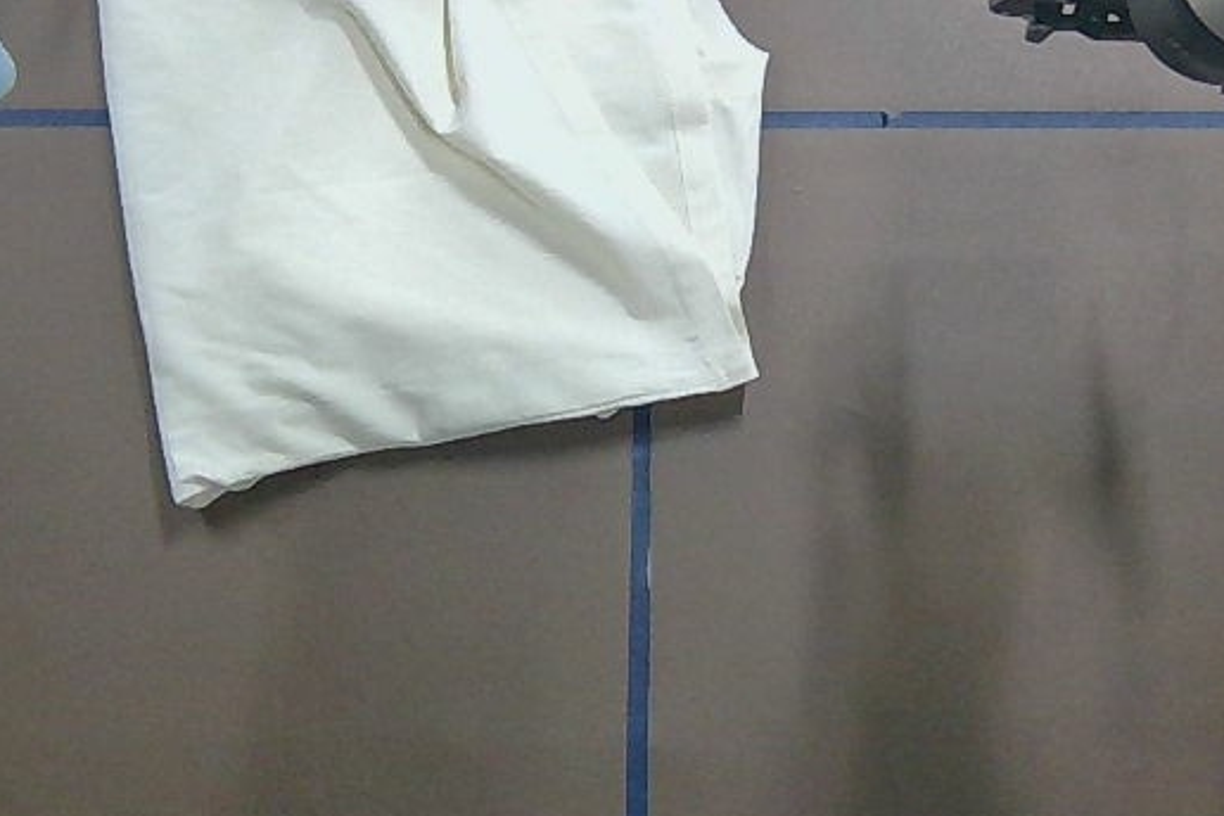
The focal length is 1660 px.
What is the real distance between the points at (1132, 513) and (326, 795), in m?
0.412
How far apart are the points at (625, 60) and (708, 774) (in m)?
0.378
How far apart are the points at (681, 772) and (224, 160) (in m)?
0.389
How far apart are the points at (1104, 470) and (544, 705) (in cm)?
30.0
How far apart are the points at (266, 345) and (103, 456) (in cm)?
9.9
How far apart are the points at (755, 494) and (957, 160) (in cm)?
21.6
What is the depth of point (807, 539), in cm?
81.7
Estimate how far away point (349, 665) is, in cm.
79.3
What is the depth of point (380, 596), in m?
0.808
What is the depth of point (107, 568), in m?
0.809
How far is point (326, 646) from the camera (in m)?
0.795
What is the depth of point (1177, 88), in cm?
90.8
